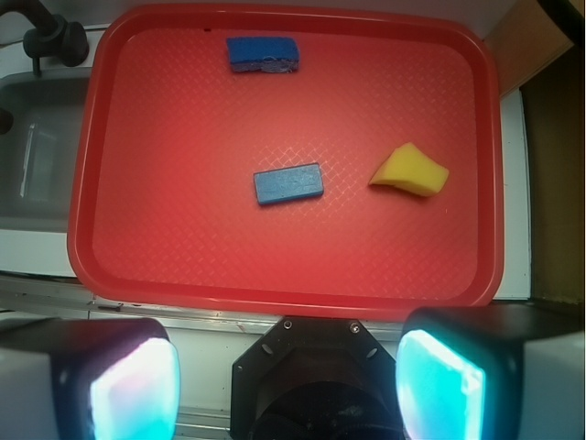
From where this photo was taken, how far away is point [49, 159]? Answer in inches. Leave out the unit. 12.1
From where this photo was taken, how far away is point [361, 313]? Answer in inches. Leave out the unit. 10.7
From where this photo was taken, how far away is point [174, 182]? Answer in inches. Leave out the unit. 11.8
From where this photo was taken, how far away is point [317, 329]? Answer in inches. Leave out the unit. 10.6
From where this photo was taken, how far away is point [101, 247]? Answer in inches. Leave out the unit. 11.7
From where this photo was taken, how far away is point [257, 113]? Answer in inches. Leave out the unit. 12.0
